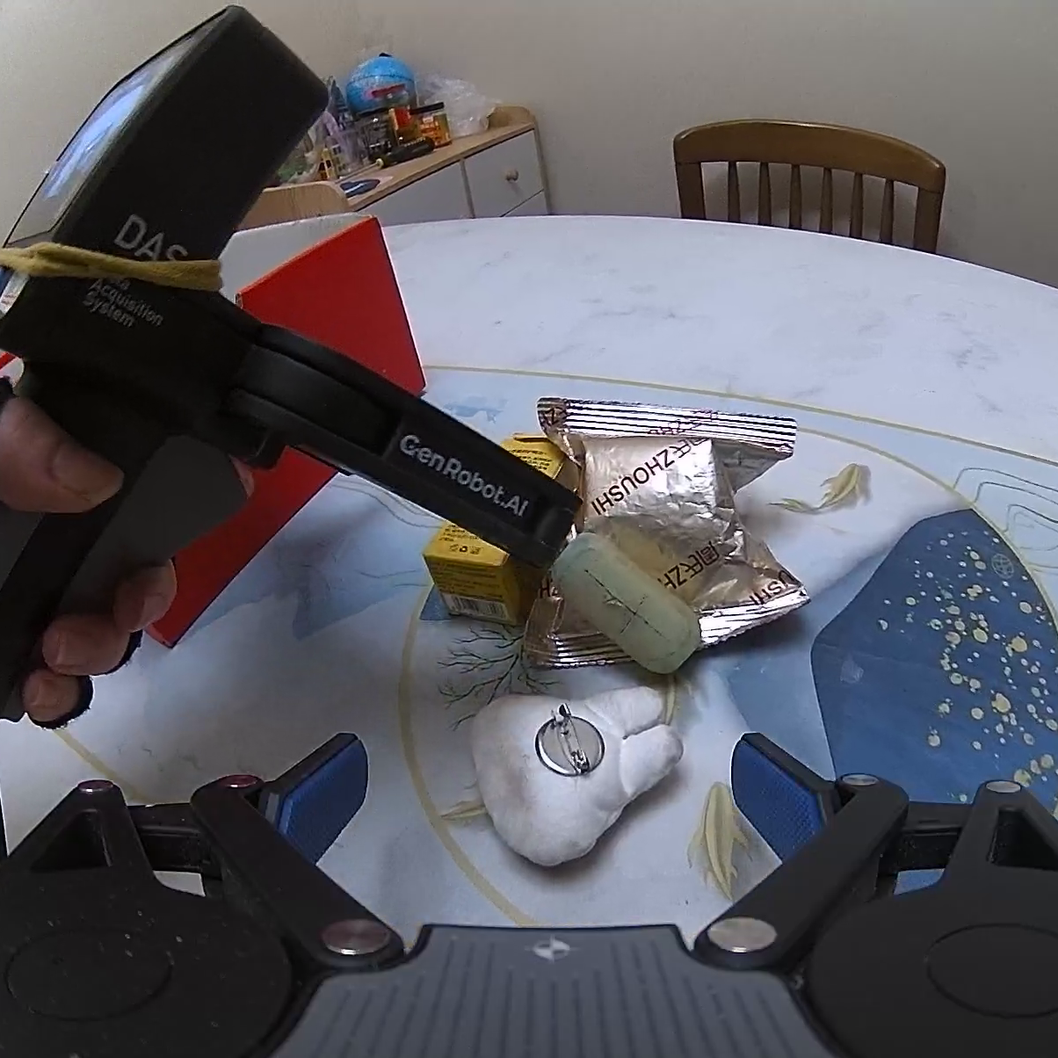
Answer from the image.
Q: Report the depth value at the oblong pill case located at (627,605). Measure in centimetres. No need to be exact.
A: Maybe 19 centimetres.
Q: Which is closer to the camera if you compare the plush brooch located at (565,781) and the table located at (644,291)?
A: The plush brooch, it seems.
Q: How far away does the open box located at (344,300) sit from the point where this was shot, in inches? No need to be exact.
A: Close to 11 inches.
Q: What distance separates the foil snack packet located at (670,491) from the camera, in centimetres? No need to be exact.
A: It's about 20 centimetres away.
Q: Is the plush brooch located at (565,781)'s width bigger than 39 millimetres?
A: yes
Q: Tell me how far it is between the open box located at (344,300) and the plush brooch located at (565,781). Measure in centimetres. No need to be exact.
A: Roughly 24 centimetres.
